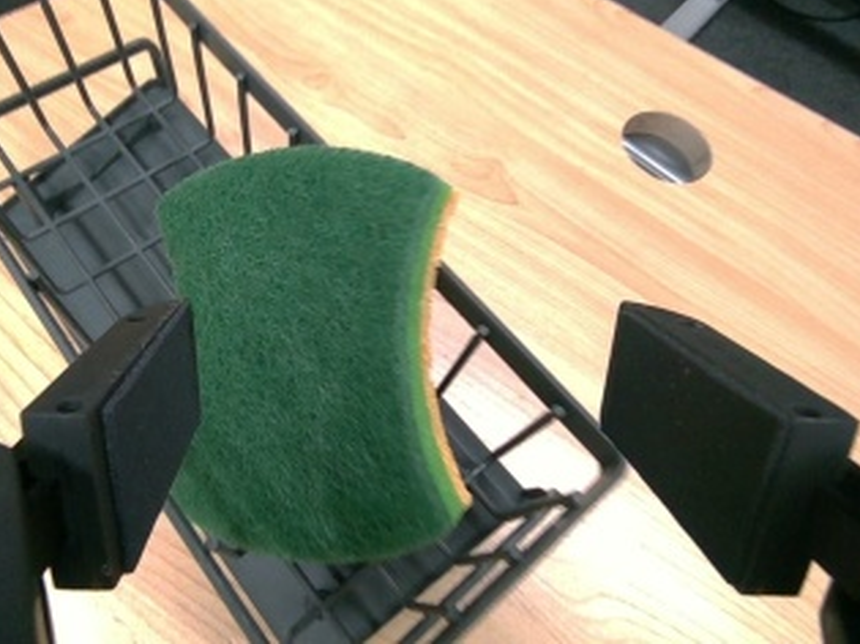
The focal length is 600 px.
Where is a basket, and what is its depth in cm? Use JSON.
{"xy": [124, 145], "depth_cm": 24.8}
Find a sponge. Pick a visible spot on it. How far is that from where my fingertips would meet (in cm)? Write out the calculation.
Where the fingertips would meet: at (398, 350), depth ≈ 11.2 cm
Sponge: at (301, 227), depth ≈ 14.1 cm
Ahead = object depth - fingertip depth = 14.1 - 11.2 = 2.9 cm
Right of the fingertips ≈ -2.1 cm
Down from the fingertips ≈ -2.8 cm
Total distance = sqrt(ahead^2 + right^2 + down^2) = sqrt(2.9^2 + (-2.1)^2 + (-2.8)^2) = 4.5 cm
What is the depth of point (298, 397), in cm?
14.2
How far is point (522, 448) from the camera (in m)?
0.243
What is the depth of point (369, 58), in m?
0.330
